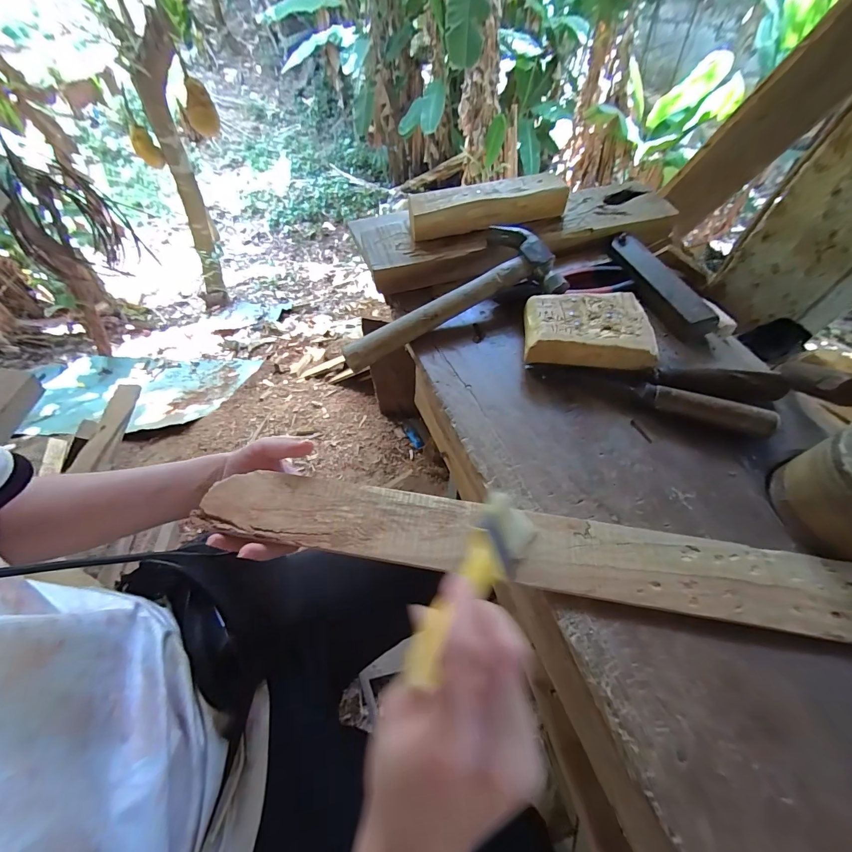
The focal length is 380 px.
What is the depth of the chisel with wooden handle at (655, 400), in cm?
39.3
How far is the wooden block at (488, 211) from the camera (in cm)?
51.2
